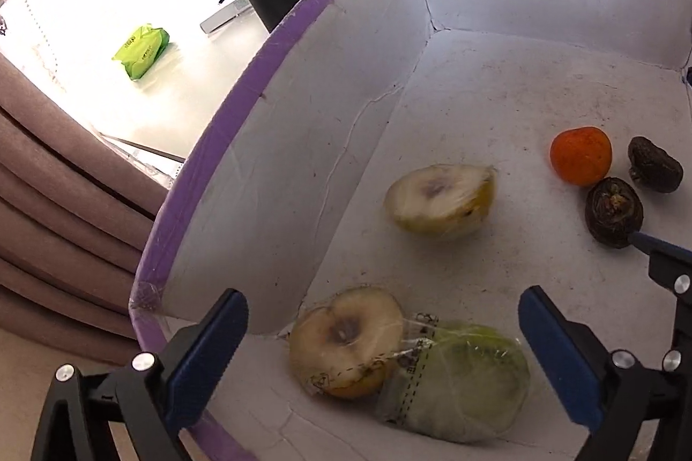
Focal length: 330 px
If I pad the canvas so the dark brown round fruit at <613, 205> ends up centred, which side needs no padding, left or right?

Left

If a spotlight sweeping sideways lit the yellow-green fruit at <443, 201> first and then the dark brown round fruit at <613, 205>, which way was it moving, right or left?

Right

